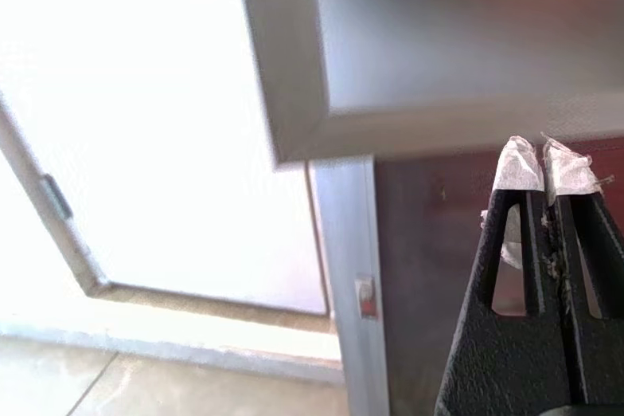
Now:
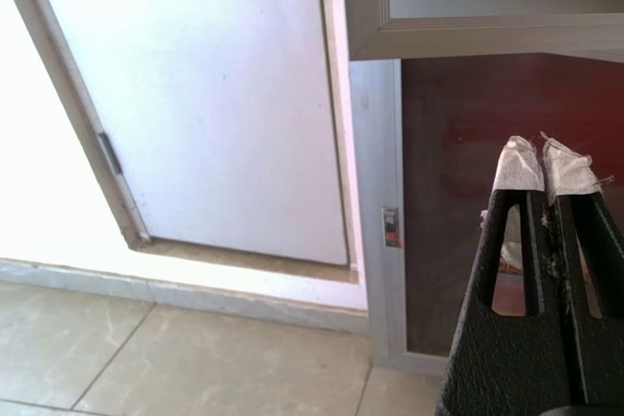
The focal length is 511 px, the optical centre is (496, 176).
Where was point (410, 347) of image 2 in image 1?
[393, 415]
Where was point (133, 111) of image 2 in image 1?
[80, 152]
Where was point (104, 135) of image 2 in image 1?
[48, 177]
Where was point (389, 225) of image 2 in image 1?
[364, 298]
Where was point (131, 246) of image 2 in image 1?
[88, 293]
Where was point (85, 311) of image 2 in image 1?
[38, 363]
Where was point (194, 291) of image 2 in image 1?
[159, 340]
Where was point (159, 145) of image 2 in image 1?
[112, 188]
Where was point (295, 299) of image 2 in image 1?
[270, 349]
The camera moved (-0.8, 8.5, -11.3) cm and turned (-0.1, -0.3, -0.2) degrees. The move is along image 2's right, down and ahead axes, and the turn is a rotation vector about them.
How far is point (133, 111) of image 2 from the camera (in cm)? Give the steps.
Match in image 1: (80, 152)
Lens distortion: small
Corrected for the turn = (80, 152) rotated by (0.1, 0.3, 0.2) degrees = (84, 150)
Shift in x = 84 - 133 = -49 px
Pixels from centre = 84 - 496 = -412 px
Depth = (focal length * move right - pixels from centre * move ahead) / shift = (511 * (-0.8) - (-412) * (-11.3)) / (-49) = (-408.8 - 4655.6) / (-49) = -5064.4 / (-49) = 103.4 cm
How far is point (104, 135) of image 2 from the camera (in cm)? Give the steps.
Match in image 1: (48, 177)
Lens distortion: too large to triangulate
Depth ~ 107.0 cm
